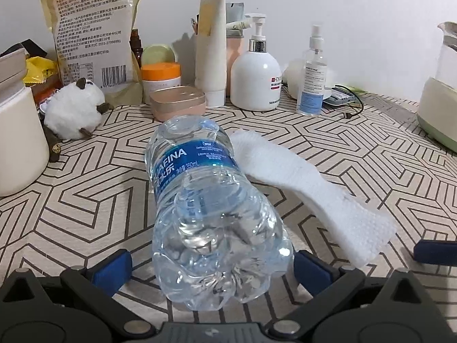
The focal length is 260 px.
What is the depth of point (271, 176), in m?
0.205
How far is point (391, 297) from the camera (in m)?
0.064
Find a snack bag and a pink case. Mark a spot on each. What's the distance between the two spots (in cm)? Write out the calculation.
Snack bag: pixel (92, 34), depth: about 29.0 cm
Pink case: pixel (178, 101), depth: about 30.4 cm
Offset across the image: about 17.8 cm
Depth offset = 30.4 - 29.0 = 1.4 cm
Total distance = sqrt(offset across the image^2 + depth offset^2) = sqrt(17.8^2 + 1.4^2) = 17.9 cm
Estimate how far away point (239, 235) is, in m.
0.103
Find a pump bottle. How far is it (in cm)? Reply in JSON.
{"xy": [254, 75], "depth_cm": 31.2}
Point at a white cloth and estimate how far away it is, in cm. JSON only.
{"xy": [309, 187], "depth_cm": 19.2}
